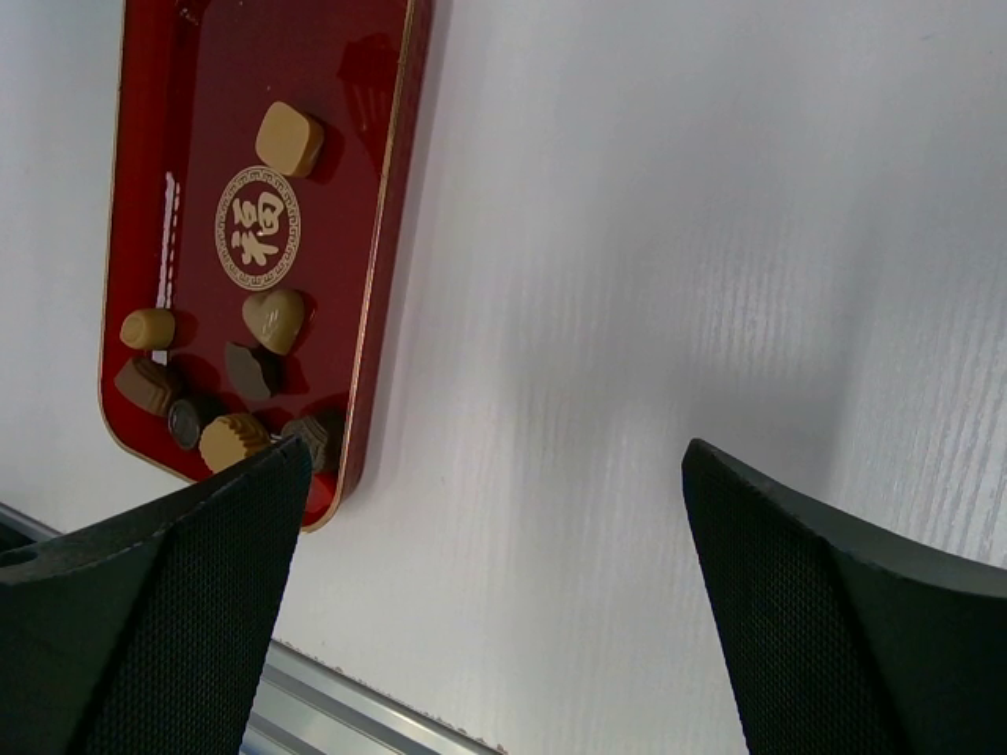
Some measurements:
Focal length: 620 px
Prompt: Tell me the distance from the viewpoint to the red tray. [inches] A rough figure will do. Tell me briefly.
Response: Around 11 inches.

Prompt: Please give distance of the brown chocolate seen at (145, 381) from the red tray seen at (208, 63). [inches] A rough figure will do. Tell me briefly.
Response: Straight line: 6 inches.

